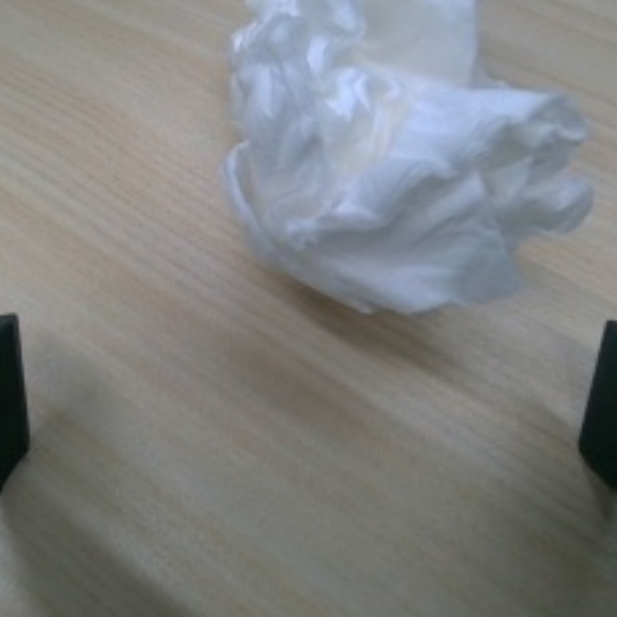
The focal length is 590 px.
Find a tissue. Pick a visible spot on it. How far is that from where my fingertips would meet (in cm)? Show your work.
Where the fingertips would meet: at (290, 327), depth ≈ 11.2 cm
Tissue: at (394, 176), depth ≈ 7.3 cm
Ahead = object depth - fingertip depth = 7.3 - 11.2 = -3.9 cm
Right of the fingertips ≈ 1.0 cm
Down from the fingertips ≈ -2.1 cm
Straight-line distance = √(ahead² + right² + down²) = √((-3.9)² + 1.0² + (-2.1)²) = 4.5 cm
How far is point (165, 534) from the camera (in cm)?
9.1
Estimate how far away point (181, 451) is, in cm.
9.7
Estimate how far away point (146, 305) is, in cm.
11.0
